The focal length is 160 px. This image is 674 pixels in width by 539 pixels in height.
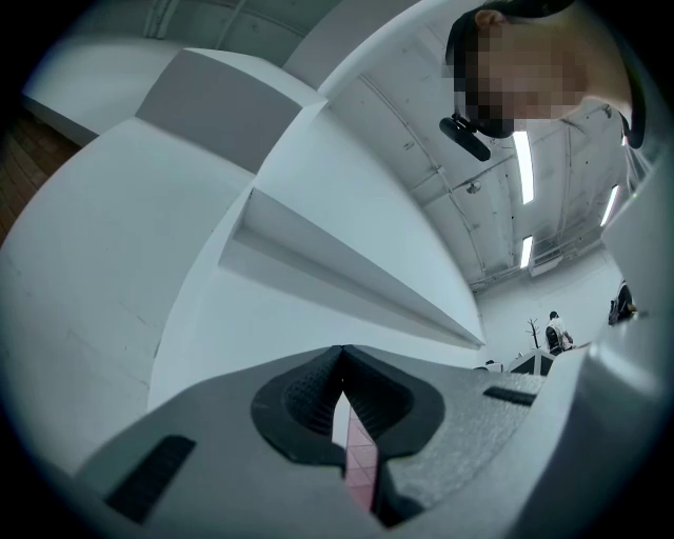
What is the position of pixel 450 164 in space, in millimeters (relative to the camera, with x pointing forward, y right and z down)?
(1658, 1500, -1388)

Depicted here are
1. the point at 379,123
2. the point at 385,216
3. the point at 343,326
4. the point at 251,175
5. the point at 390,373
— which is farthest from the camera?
the point at 379,123

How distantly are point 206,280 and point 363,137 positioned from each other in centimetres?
194.7

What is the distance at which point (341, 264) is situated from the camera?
1.919 feet

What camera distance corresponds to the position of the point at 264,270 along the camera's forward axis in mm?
450

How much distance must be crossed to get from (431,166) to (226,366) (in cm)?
239.6

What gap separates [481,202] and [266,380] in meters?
3.31

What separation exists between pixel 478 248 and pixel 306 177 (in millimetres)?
4008

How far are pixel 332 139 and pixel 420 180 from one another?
4.848 feet

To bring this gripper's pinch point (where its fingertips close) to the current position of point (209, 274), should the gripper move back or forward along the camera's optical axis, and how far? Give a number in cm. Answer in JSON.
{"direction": "forward", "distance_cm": 20.0}

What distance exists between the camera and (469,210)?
218.5cm

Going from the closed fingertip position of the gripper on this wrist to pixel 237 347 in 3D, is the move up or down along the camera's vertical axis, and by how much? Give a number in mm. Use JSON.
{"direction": "down", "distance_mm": 142}

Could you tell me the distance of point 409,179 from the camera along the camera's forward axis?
1.79m

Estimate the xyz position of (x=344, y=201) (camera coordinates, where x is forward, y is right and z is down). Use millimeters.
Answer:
(589, 24, -257)

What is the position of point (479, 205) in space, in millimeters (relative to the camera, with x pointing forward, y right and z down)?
(2072, 2389, -1052)

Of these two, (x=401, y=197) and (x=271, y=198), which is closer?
(x=271, y=198)

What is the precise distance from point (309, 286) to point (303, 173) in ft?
1.28

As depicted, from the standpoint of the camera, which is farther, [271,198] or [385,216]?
[385,216]

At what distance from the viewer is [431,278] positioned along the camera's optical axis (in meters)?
1.01

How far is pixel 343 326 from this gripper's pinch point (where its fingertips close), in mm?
487

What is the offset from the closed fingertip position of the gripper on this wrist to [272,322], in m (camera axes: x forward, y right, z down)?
(0.298, -0.191, 0.099)

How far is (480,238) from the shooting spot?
8.618 feet

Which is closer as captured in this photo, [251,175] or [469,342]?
[251,175]

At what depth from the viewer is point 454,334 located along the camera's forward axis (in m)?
1.58

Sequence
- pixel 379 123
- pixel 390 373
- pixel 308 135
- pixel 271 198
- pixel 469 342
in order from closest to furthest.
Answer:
1. pixel 390 373
2. pixel 271 198
3. pixel 308 135
4. pixel 379 123
5. pixel 469 342

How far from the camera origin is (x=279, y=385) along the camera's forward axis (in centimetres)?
6.0

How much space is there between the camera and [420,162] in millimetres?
1578
